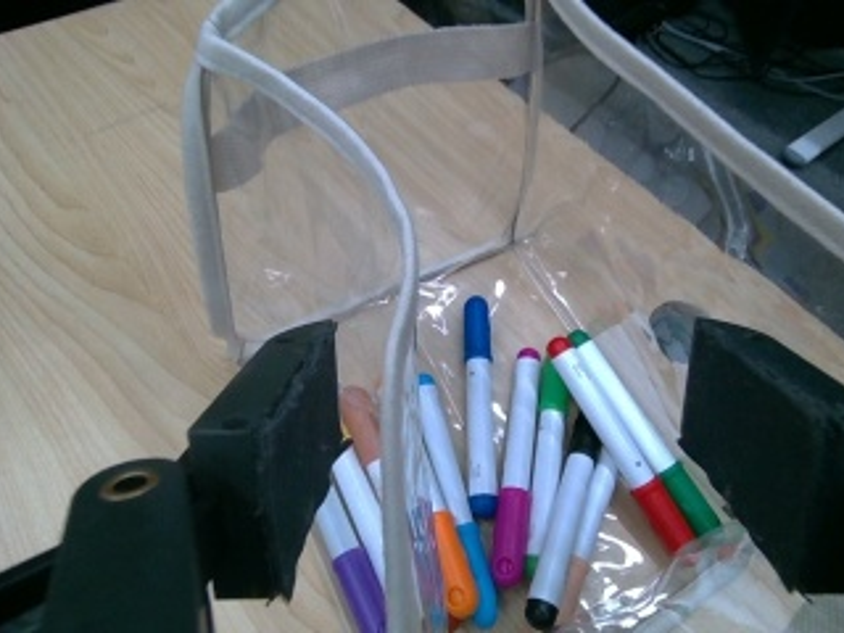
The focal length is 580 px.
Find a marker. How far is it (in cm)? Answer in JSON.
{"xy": [512, 515], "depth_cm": 29.0}
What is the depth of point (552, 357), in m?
0.331
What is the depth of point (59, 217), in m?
0.380
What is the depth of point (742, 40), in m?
1.743
